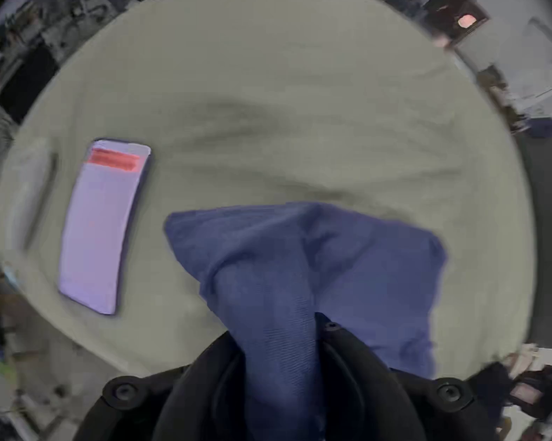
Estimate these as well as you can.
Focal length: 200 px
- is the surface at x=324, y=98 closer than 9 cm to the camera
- no
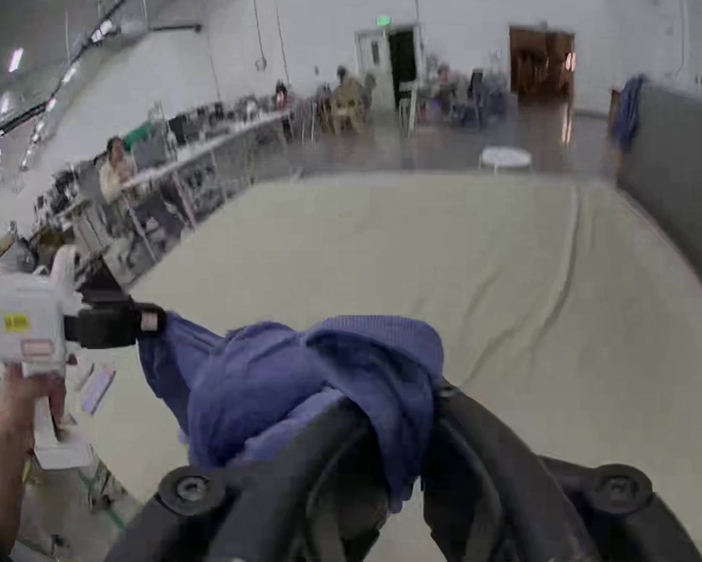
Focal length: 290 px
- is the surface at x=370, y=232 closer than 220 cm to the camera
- yes
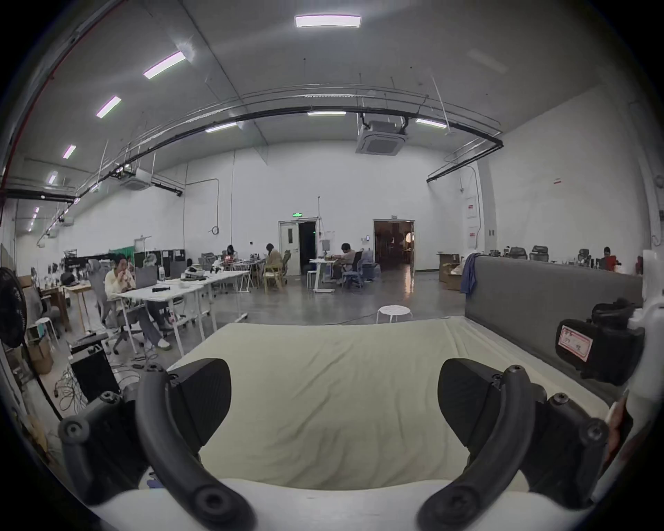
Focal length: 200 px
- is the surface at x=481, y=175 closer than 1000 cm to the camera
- yes
